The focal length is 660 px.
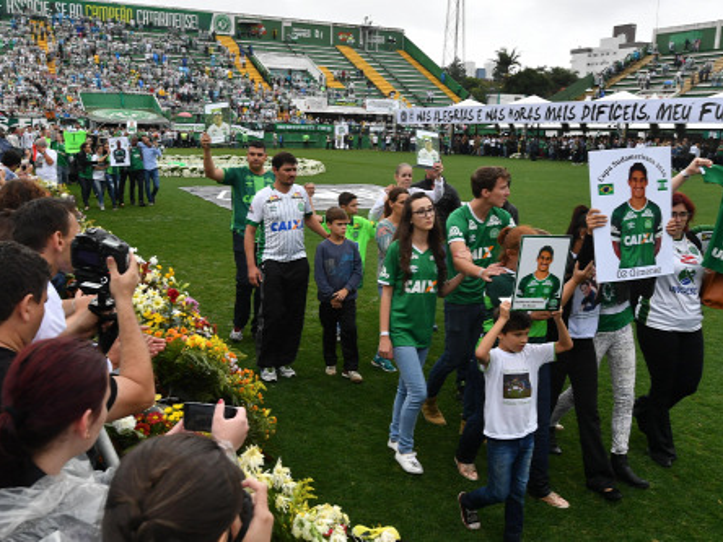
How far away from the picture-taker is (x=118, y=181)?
16.9 metres

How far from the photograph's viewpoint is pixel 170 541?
54.2 inches

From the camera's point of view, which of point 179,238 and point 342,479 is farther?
point 179,238

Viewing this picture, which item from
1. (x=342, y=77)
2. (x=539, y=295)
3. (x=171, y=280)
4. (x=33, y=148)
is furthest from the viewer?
(x=342, y=77)

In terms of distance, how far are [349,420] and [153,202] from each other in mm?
13501

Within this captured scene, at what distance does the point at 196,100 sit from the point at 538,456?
49771 mm

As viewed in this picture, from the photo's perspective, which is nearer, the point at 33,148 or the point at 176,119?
the point at 33,148

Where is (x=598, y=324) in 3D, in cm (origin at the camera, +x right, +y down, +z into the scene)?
(166, 38, 464)

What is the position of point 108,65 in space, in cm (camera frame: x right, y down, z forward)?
(-1992, -1613, 5161)

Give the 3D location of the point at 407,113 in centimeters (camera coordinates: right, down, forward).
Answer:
(310, -1059, 4422)

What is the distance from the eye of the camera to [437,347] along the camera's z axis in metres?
7.46

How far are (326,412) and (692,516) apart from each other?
2.84 m

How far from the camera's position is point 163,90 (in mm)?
50067

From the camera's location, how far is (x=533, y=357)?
393 centimetres

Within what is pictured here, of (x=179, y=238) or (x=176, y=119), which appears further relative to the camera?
(x=176, y=119)

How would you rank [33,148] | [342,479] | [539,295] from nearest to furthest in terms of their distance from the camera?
[539,295] → [342,479] → [33,148]

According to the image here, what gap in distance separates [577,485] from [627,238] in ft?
5.77

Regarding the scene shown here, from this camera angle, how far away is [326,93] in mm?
57845

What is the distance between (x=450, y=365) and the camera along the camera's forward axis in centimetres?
503

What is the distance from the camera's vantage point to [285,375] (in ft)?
21.0

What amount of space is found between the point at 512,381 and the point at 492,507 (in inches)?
42.1

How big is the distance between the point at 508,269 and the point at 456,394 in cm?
213

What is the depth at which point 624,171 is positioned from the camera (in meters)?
4.35
